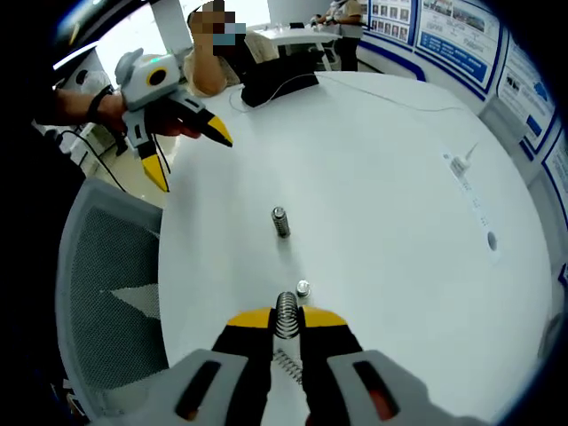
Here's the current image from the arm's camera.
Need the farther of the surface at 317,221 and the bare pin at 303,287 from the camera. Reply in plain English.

Ranking the surface at 317,221 and the bare pin at 303,287 by depth, the farther comes out as the surface at 317,221.

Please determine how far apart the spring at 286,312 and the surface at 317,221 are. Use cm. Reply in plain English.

Measured in 3D, the distance from the spring at 286,312 to the surface at 317,221 is 15.6 cm.

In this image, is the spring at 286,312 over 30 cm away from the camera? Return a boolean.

False

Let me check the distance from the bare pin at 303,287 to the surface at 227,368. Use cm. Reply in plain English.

The distance separating the bare pin at 303,287 and the surface at 227,368 is roughly 13.2 cm.

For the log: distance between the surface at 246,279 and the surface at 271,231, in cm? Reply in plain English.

The vector from the surface at 246,279 to the surface at 271,231 has a length of 7.1 cm.

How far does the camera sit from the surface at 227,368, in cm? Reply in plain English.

The surface at 227,368 appears at a camera distance of 4.6 cm.

